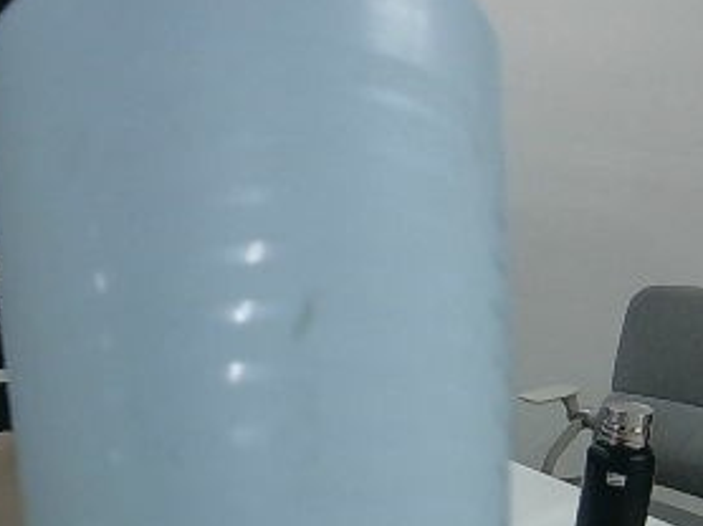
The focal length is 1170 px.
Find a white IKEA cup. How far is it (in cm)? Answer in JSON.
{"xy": [241, 145], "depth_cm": 14.3}
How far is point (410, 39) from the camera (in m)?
0.153
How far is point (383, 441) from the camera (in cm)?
14.3
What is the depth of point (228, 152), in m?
0.143
